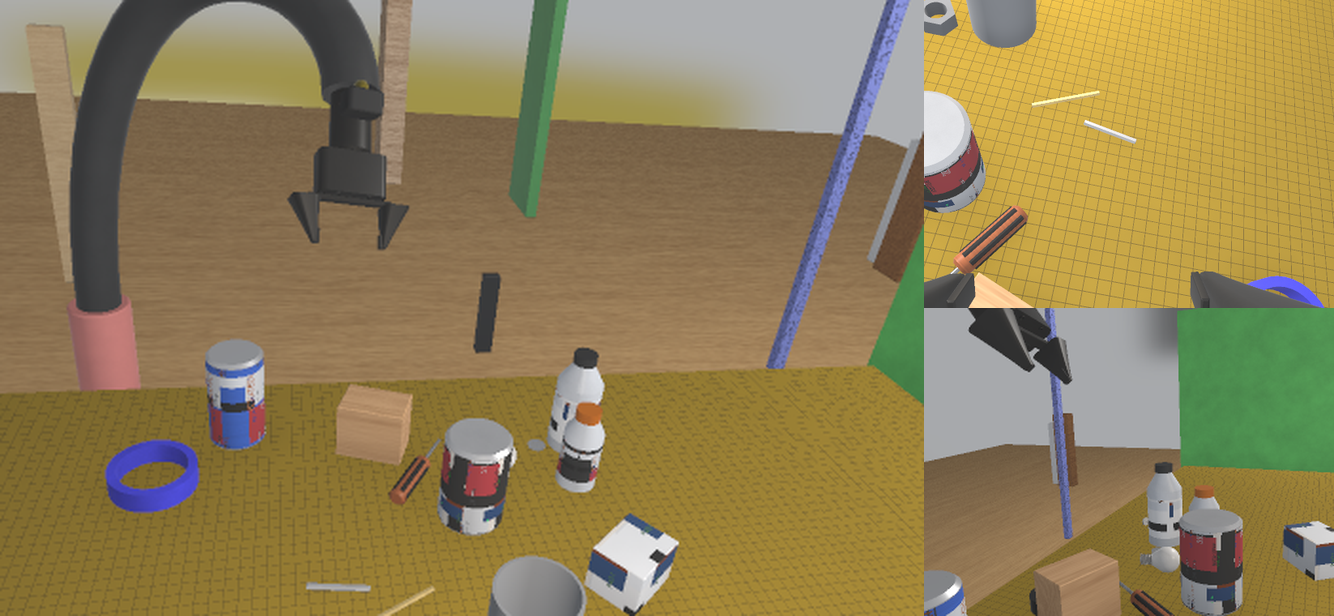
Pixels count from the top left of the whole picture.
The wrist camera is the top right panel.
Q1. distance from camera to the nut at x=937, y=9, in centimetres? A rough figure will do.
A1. 48 cm

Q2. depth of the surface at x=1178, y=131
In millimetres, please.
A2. 486 mm

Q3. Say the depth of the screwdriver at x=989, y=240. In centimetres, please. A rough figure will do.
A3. 37 cm

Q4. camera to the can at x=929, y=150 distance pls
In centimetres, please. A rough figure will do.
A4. 31 cm

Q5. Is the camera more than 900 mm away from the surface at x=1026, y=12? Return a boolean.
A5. false

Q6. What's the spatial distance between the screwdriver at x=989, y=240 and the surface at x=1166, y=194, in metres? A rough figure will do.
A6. 0.19 m

